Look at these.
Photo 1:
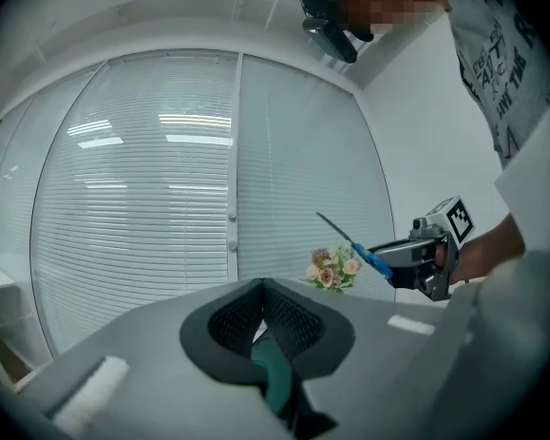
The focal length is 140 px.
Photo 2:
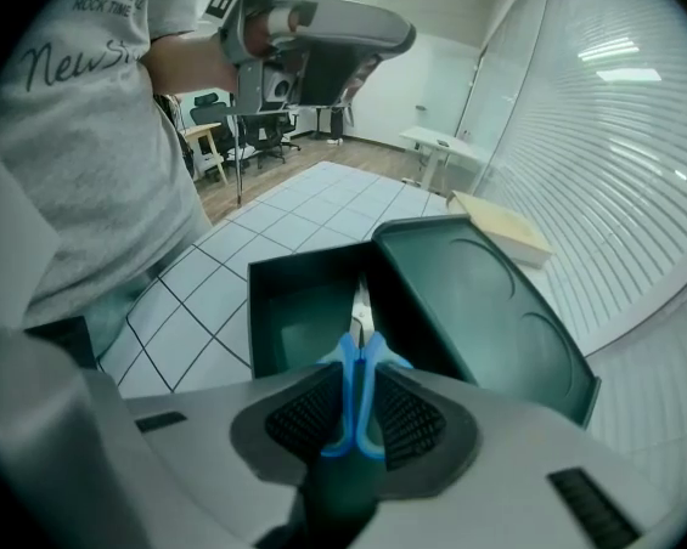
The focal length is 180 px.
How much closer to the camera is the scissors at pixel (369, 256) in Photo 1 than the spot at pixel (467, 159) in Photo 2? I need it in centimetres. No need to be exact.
83 cm
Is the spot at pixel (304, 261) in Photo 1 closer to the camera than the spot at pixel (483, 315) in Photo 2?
Nope
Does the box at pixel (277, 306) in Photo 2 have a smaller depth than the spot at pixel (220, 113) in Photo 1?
Yep
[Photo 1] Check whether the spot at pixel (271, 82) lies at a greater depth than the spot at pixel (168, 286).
Yep
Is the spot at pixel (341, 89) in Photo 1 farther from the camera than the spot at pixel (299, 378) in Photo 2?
Yep
